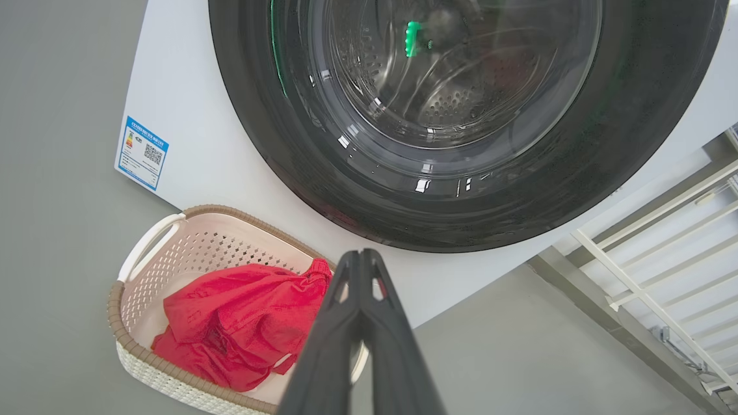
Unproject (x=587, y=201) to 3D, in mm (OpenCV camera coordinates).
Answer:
(240, -6, 344)

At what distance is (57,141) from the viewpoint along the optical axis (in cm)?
46.9

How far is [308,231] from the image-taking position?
0.48 metres

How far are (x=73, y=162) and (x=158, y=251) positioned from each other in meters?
0.26

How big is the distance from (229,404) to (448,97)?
39.4 centimetres

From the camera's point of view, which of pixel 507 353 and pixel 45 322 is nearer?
pixel 45 322

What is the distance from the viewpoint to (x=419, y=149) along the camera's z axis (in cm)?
39.5

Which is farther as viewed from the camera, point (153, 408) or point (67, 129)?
point (67, 129)

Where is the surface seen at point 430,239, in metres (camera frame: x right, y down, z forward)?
(0.079, 0.041, 0.406)

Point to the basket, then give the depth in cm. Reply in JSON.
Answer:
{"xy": [150, 248], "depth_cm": 34.6}

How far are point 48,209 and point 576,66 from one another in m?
0.65

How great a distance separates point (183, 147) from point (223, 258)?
16.6cm

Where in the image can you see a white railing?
(702, 235)

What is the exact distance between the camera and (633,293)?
1.26 m

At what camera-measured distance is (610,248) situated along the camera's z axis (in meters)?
1.22

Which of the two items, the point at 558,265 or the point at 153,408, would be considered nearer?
the point at 153,408

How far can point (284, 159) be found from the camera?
1.235 feet

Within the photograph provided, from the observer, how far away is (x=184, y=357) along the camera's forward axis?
358 millimetres

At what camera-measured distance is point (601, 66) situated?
0.937 feet
